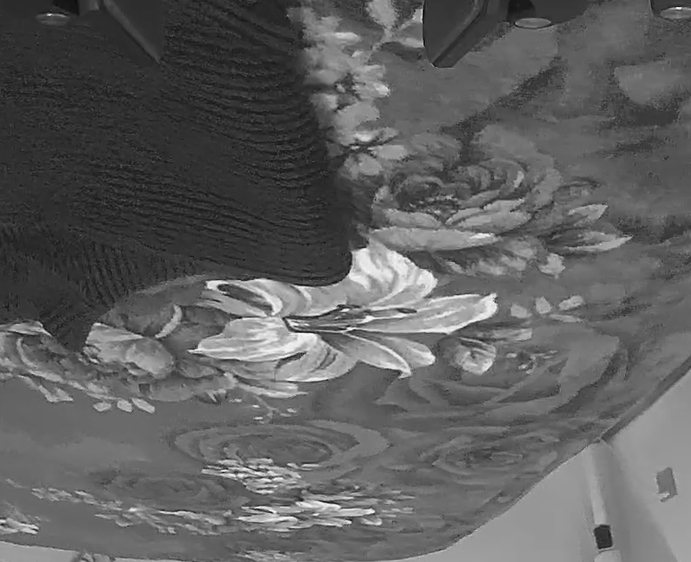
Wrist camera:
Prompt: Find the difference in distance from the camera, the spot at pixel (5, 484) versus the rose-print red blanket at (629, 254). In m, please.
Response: 0.445 meters

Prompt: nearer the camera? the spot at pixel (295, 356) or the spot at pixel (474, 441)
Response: the spot at pixel (295, 356)

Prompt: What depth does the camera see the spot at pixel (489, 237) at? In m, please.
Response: 0.390 meters

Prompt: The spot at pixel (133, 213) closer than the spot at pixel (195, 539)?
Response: yes

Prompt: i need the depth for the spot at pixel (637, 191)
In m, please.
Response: 0.359 meters

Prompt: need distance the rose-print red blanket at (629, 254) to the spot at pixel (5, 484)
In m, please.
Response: 0.881 meters

